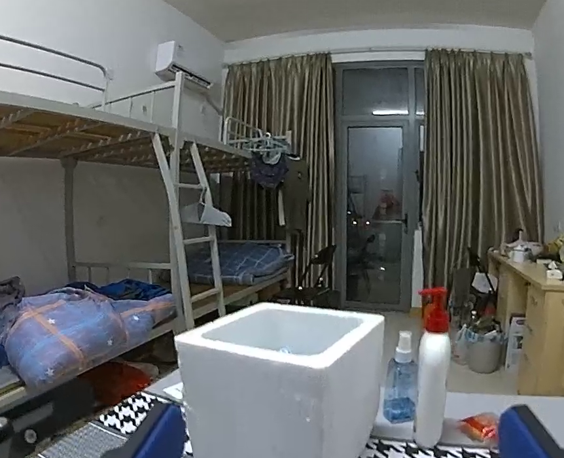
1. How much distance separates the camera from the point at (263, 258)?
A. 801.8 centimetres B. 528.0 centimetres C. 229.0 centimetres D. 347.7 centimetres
D
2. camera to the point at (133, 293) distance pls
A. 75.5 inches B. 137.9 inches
A
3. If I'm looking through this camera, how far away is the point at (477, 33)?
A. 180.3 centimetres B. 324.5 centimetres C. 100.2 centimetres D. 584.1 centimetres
B
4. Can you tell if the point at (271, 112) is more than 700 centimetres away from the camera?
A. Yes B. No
B
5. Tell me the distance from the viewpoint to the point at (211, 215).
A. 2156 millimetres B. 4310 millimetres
A
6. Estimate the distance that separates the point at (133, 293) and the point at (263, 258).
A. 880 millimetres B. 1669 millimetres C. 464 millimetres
B
